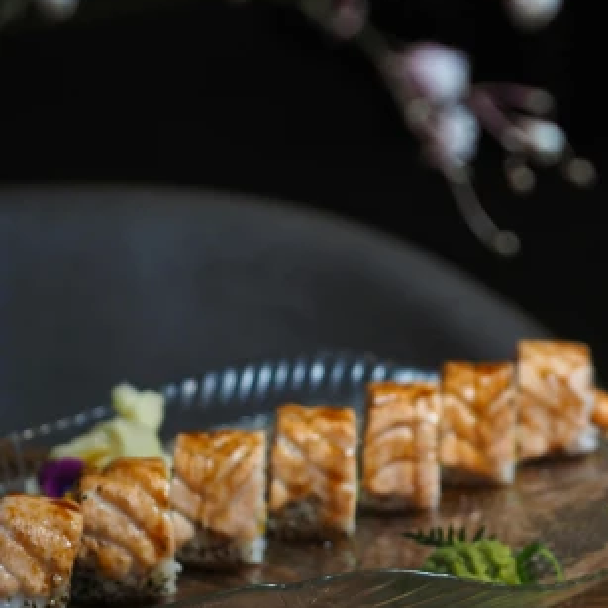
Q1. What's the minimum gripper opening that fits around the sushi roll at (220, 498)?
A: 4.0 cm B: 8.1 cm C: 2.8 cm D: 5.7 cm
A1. C

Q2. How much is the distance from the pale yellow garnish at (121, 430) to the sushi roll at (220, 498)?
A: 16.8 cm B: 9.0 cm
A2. B

